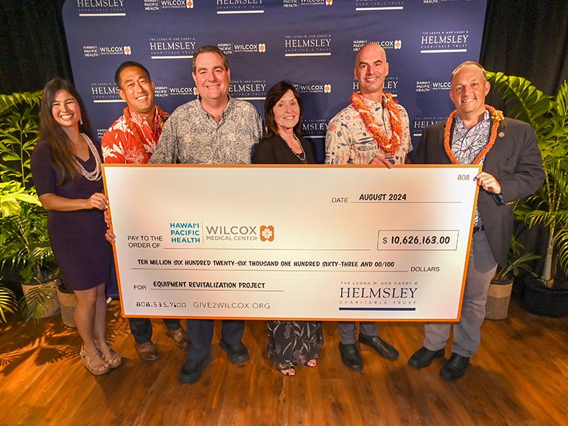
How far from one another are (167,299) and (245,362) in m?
0.76

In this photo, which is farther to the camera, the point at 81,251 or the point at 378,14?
the point at 378,14

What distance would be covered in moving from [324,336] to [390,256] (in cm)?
110

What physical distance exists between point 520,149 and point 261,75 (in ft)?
6.15

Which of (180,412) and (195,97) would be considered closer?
(180,412)

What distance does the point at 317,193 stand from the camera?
6.22ft

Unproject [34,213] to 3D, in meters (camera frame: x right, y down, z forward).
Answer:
(-1.99, 0.01, 2.96)

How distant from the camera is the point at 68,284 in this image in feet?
7.25

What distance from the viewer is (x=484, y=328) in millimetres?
2896

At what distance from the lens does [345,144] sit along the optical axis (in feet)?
7.13

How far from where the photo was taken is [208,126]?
212 centimetres

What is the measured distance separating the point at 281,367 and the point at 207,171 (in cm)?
135

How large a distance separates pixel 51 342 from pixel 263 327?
1.58 metres

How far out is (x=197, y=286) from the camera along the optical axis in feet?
6.87

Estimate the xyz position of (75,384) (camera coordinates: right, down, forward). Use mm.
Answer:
(-1305, 1072, 2326)

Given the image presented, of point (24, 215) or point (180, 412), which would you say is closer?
point (180, 412)

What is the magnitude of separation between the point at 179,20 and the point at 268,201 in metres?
1.81

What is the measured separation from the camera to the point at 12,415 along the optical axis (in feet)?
6.88

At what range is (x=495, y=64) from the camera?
301 centimetres

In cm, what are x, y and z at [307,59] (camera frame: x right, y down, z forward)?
(18, -119, 288)

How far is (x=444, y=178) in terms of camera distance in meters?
1.84
